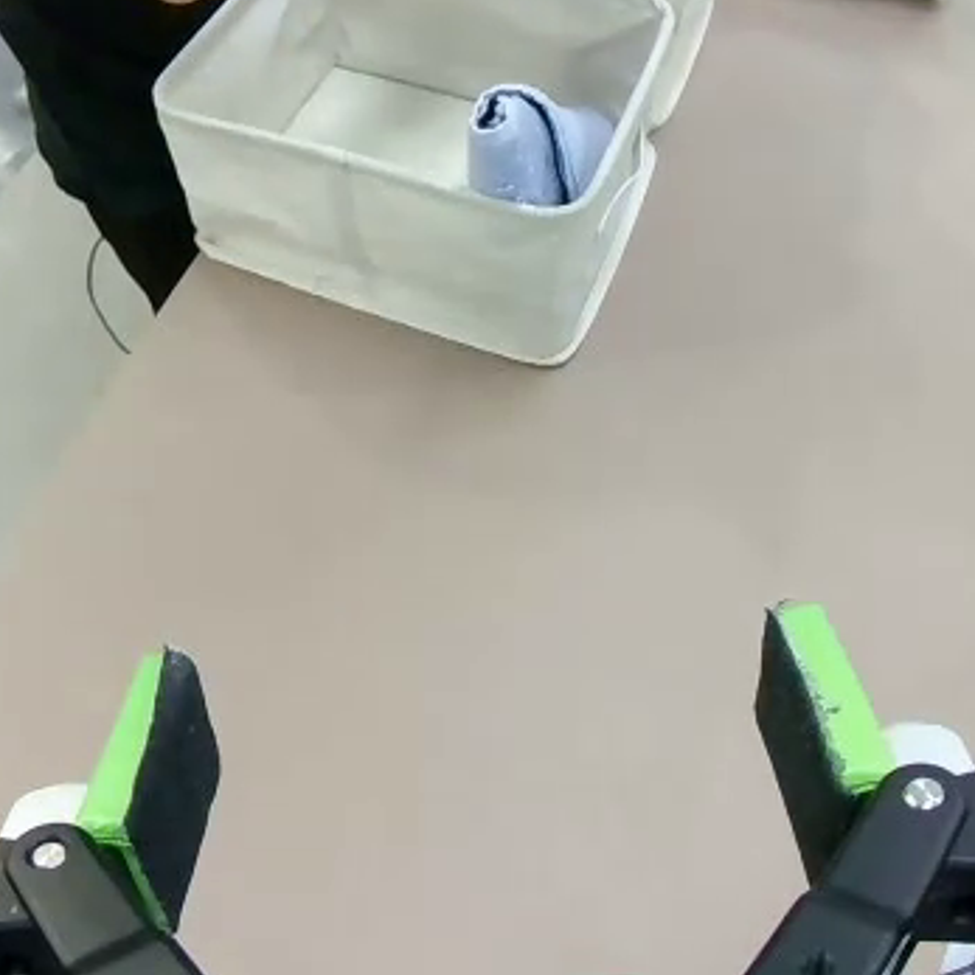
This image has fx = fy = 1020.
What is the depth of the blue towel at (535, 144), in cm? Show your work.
True size ≈ 5.7 cm
Edge pixels: (517, 202), (550, 100)
Size in the image = sqrt((550 - 517)^2 + (202 - 100)^2) = 107 px
Distance from the camera = focal length * true size / size in the image = 1020 * 5.7 / 107 = 54.3 cm
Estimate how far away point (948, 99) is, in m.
0.743
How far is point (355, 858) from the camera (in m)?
0.484
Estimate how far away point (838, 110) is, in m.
0.742
